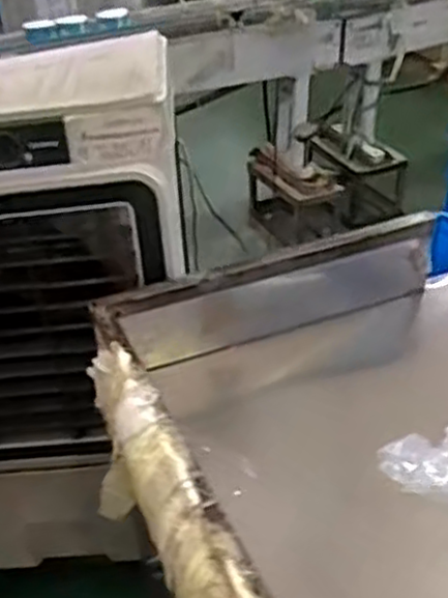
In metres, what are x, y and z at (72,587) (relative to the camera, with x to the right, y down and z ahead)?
(-0.366, 0.696, 1.740)

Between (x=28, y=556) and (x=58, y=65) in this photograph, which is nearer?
(x=58, y=65)

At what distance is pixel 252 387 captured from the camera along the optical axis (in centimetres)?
140.4

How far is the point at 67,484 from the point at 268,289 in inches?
25.19

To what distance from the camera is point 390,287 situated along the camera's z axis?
1426mm

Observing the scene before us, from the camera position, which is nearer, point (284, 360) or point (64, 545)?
point (284, 360)

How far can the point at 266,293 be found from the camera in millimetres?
1335

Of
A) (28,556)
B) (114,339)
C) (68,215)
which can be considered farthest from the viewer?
(28,556)

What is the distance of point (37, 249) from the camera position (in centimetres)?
136.8

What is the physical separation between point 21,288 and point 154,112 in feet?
1.285

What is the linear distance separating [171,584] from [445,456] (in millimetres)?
469

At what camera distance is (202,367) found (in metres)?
1.341

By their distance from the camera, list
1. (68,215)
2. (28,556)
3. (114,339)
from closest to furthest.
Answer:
(114,339) → (68,215) → (28,556)

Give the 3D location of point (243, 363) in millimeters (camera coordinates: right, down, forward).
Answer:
(34, 117, 1379)

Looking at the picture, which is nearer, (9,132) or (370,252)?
(9,132)

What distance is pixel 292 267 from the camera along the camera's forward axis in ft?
4.411

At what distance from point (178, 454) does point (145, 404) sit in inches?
4.30

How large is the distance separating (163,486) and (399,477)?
14.16 inches

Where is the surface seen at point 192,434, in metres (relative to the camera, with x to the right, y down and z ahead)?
(-0.056, 0.249, 1.380)

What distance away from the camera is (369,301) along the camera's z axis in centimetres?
141.3

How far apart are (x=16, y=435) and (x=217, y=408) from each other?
1.434 feet

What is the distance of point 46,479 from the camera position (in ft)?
5.147

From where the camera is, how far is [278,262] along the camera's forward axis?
1.339 meters
